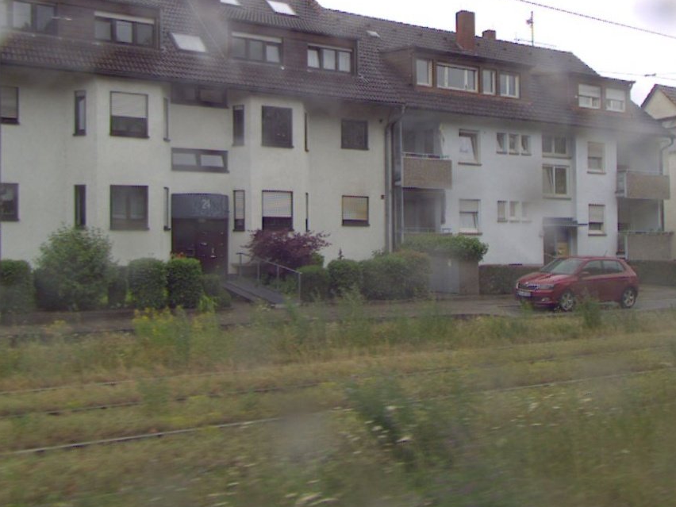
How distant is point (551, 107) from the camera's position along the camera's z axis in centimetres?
3420

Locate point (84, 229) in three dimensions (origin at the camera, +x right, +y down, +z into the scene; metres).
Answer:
(-6.36, -0.58, 19.33)

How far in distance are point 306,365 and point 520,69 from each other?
27.8 metres

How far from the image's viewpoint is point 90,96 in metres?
23.1

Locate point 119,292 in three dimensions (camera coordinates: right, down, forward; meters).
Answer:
(-5.59, 0.96, 19.76)

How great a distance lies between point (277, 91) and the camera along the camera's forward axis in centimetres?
2648

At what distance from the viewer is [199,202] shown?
82.6 feet

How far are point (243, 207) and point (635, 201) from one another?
22.6 meters

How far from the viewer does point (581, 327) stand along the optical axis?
13.6 meters

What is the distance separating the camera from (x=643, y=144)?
39.3 meters

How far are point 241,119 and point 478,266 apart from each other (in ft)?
30.0

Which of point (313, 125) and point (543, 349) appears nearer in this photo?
point (543, 349)

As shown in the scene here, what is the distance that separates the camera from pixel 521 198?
3415cm

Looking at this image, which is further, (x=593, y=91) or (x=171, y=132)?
(x=593, y=91)

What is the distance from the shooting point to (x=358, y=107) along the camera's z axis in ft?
96.2

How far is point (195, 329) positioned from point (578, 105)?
92.9ft

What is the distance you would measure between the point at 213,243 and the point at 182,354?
620 inches

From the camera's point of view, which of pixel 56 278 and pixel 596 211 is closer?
pixel 56 278

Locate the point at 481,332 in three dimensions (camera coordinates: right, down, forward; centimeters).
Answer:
(233, 124, 1295)

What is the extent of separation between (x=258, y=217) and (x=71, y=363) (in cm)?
1674

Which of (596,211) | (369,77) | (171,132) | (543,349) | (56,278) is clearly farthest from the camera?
(596,211)

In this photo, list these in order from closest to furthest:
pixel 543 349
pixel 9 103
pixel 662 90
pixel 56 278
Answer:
pixel 543 349, pixel 56 278, pixel 9 103, pixel 662 90

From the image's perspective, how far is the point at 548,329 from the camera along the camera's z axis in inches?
516
